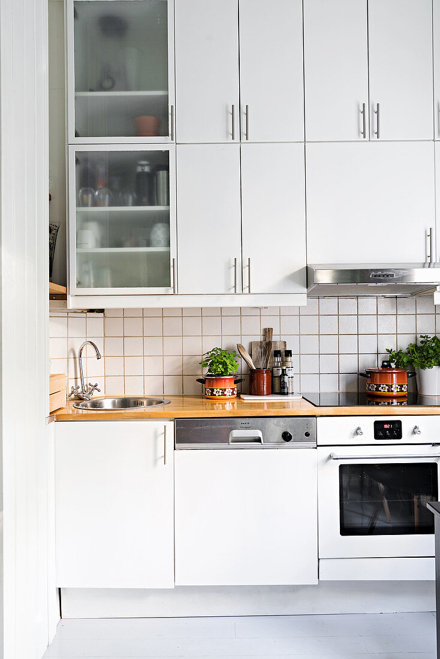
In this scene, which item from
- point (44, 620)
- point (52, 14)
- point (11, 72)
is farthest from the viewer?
point (52, 14)

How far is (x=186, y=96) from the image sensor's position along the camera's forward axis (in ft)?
7.31

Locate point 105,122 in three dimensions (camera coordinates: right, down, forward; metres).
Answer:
(-0.55, -0.99, 2.27)

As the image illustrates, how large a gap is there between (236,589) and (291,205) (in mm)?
1785

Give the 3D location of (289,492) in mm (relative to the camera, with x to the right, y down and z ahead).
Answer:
(299, 705, 2047)

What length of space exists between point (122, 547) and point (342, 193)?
1.89 m

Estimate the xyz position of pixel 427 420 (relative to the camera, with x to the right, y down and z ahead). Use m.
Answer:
(0.90, 0.40, 2.06)

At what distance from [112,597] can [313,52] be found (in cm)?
268

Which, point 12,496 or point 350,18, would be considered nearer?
point 12,496

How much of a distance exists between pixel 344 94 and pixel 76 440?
2.00m

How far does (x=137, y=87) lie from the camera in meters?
2.27

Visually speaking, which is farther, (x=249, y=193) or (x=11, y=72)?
(x=249, y=193)

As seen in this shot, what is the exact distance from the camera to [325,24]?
2.23 m

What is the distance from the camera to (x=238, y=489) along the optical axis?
2047 millimetres

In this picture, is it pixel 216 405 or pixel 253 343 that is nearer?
pixel 216 405

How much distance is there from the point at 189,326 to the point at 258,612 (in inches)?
55.7

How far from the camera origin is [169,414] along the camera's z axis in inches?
80.4

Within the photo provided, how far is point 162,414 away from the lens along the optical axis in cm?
204

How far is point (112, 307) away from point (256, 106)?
1.17 m

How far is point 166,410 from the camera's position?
6.82 ft

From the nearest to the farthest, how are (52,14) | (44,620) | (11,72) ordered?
(11,72) < (44,620) < (52,14)

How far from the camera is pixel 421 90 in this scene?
2.23 meters

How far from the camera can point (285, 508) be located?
6.71ft
